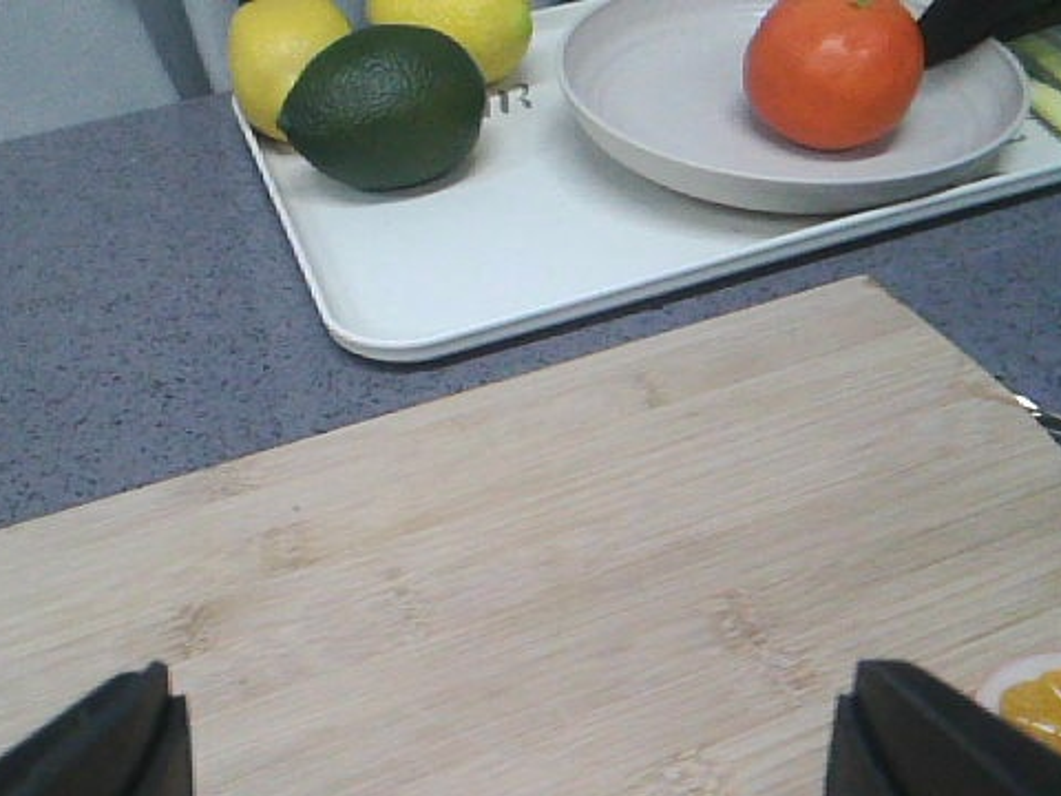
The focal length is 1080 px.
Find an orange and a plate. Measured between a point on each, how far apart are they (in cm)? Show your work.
Orange: pixel (830, 65), depth ≈ 43.1 cm
Plate: pixel (648, 71), depth ≈ 54.9 cm
Gap in the image plane ≈ 7.0 cm
Depth gap = 54.9 - 43.1 = 11.8 cm
Total distance = √(gap in the image plane² + depth gap²) = √(7.0² + 11.8²) = 13.7 cm
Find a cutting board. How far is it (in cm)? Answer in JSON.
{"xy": [511, 646], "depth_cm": 28.0}
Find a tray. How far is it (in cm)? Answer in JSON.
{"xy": [544, 233], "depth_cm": 44.8}
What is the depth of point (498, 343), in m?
0.400
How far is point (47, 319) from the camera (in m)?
0.435
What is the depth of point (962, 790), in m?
0.088
